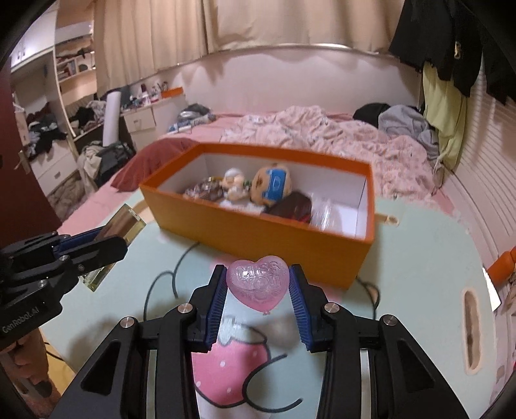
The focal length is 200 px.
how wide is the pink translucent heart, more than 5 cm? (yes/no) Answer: No
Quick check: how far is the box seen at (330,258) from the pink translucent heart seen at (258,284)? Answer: ~6.1 cm
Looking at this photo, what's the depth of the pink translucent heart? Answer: ~10.8 cm
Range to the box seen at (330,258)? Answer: ~13.7 cm
